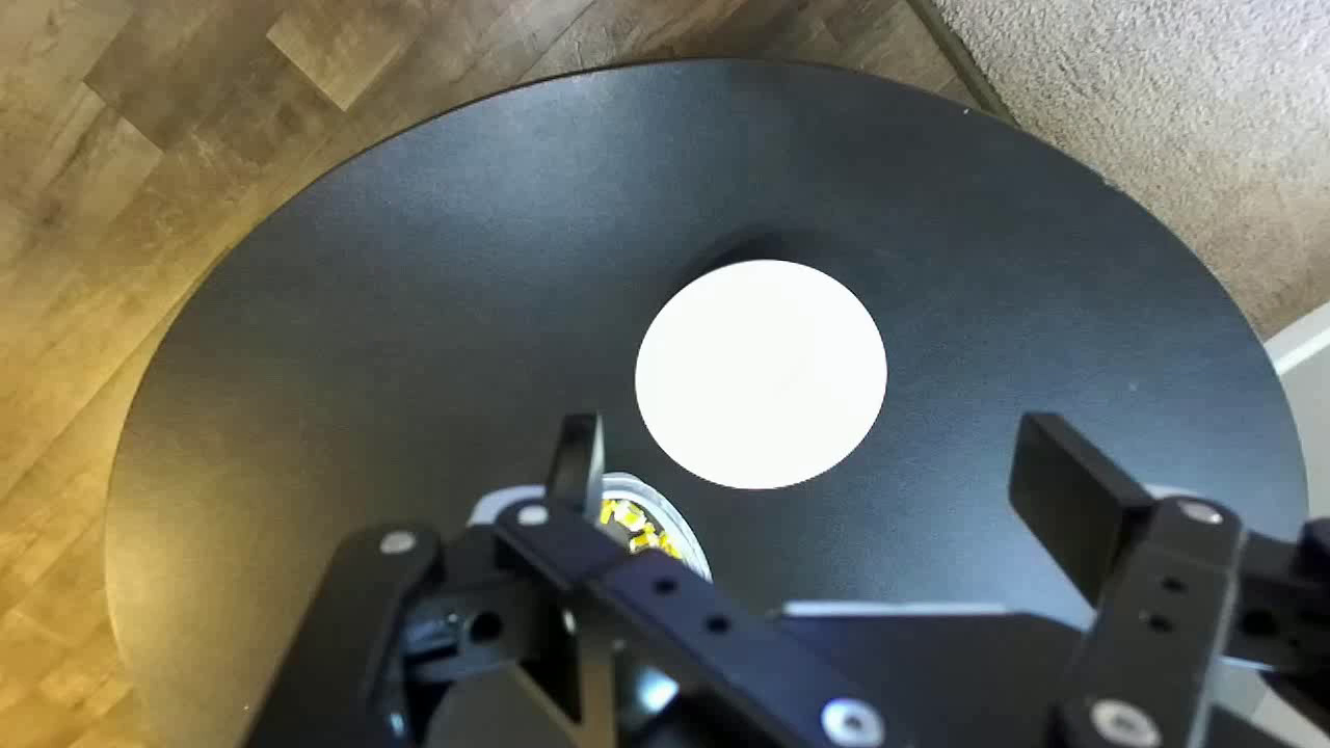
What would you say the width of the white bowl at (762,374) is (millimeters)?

roughly 177 millimetres

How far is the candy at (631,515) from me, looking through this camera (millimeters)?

roughly 615 millimetres

